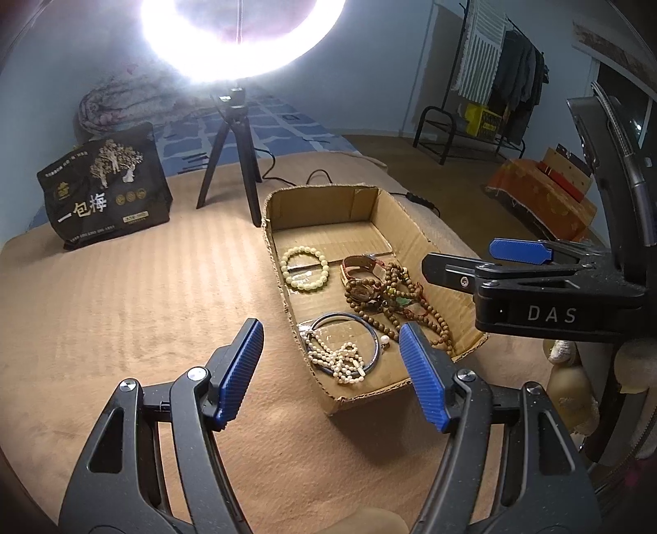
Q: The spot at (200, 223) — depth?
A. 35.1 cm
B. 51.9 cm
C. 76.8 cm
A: A
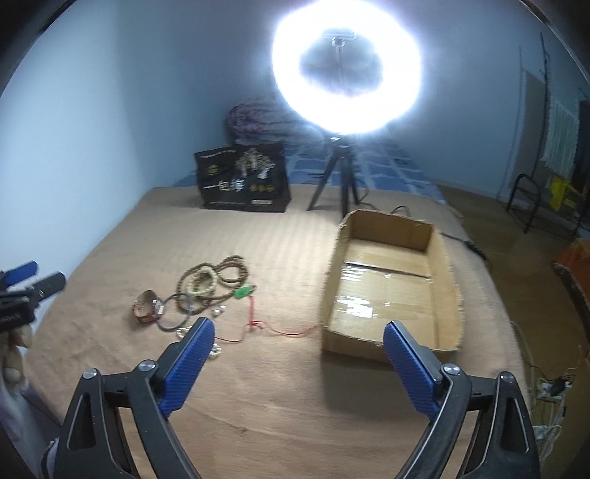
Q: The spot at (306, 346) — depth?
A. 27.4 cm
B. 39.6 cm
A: A
